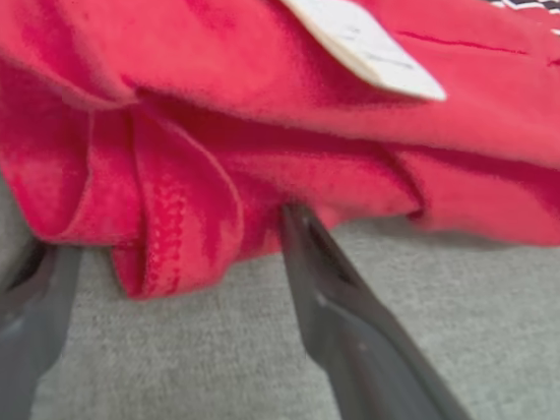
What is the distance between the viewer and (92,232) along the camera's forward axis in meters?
0.080

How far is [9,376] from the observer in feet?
0.211

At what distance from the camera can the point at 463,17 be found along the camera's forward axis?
0.471 ft

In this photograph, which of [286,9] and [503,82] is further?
[503,82]

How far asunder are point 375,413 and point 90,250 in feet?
0.169

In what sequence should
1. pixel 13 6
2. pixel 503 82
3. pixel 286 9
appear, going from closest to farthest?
pixel 13 6
pixel 286 9
pixel 503 82

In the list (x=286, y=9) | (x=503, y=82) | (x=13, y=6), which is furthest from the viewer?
(x=503, y=82)

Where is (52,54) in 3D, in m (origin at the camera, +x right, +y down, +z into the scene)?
(-0.032, -0.022, 0.064)

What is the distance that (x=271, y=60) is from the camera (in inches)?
3.17

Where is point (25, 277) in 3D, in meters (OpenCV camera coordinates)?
(-0.041, 0.011, 0.078)

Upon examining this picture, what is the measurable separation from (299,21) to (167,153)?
0.102 ft

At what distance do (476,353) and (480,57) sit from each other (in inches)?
3.06

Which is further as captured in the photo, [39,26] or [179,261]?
[179,261]

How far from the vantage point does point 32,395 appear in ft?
0.233

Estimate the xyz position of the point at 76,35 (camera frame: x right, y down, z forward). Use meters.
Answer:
(-0.028, -0.024, 0.064)

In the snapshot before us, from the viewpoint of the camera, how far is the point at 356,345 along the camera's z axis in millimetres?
75

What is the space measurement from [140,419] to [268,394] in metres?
0.027

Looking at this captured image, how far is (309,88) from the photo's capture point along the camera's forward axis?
85 millimetres

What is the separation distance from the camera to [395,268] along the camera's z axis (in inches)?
5.23

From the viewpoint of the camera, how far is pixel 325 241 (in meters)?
0.092

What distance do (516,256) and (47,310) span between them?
0.139 m

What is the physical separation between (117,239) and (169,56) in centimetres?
3.3

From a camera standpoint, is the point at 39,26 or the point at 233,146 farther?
the point at 233,146
